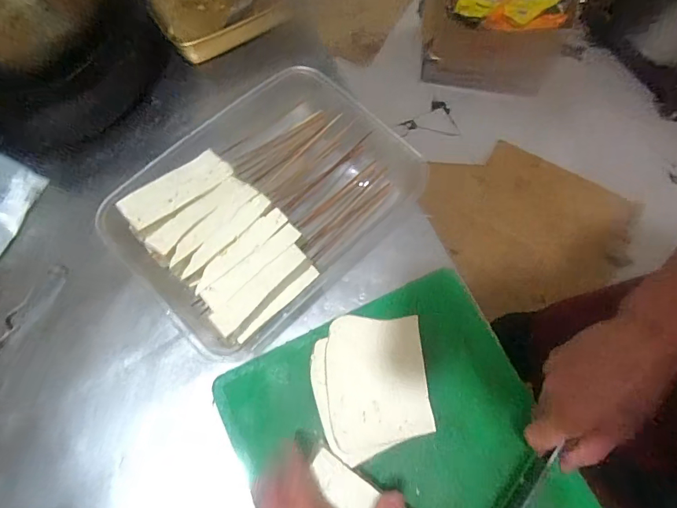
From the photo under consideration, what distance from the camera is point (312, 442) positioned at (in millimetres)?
479

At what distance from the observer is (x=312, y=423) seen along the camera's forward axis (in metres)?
0.49

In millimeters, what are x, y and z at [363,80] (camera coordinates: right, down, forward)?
(98, -680, 1727)

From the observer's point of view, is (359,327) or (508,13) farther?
(508,13)

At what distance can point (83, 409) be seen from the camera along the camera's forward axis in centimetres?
50.6

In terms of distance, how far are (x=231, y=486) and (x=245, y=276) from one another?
0.789 feet

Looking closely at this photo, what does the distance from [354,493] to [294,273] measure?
0.759 ft

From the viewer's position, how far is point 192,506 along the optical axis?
0.48 m

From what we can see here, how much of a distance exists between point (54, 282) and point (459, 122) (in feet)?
4.90

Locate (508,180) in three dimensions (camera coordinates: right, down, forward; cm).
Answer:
(59.6, -25.9, 155.0)

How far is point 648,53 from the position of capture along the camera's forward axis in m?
1.72

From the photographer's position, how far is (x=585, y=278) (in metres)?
1.41

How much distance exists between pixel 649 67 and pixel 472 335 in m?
1.79

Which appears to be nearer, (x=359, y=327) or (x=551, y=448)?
(x=551, y=448)

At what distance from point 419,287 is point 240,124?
324 millimetres

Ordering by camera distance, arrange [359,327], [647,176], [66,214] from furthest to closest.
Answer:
[647,176] → [66,214] → [359,327]

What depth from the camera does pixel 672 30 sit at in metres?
1.65

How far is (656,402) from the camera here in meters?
0.35

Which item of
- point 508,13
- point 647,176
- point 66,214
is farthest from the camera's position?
point 647,176

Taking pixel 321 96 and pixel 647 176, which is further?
pixel 647 176

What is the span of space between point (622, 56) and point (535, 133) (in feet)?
1.54

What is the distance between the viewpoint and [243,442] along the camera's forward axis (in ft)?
1.55

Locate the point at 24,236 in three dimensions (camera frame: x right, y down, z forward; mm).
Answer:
(-413, -22, 579)
